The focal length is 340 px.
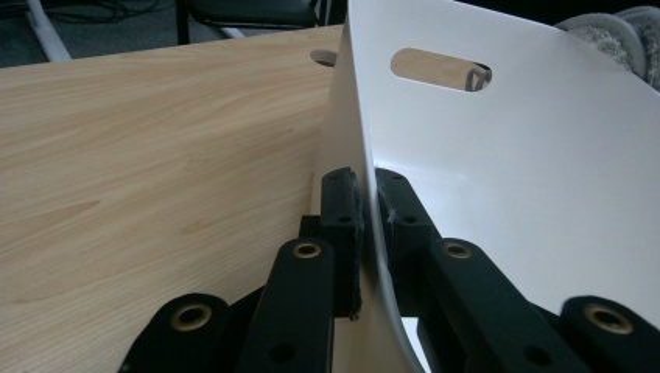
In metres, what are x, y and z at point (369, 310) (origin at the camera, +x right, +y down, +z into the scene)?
(0.010, 0.030, 0.081)

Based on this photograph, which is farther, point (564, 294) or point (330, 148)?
point (564, 294)

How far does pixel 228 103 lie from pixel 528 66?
272 millimetres

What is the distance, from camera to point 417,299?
0.078m

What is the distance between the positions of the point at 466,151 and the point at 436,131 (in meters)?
0.035

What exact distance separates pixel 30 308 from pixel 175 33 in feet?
5.777

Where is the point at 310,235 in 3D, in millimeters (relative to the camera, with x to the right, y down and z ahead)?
(-5, 12, 87)

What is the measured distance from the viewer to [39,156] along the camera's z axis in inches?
9.93

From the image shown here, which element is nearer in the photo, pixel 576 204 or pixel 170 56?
pixel 576 204

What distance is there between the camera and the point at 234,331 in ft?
0.197

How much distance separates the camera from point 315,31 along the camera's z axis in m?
0.513

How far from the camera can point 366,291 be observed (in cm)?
8.4

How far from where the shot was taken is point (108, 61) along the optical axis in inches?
13.83

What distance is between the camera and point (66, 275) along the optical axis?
7.80 inches

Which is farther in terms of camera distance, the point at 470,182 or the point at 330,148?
the point at 470,182

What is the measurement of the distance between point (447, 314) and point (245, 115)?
0.309 meters

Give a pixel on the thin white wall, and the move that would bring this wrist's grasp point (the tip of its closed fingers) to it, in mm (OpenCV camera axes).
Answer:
(436,140), offset (84, -49, 184)

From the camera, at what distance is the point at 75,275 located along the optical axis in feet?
0.654
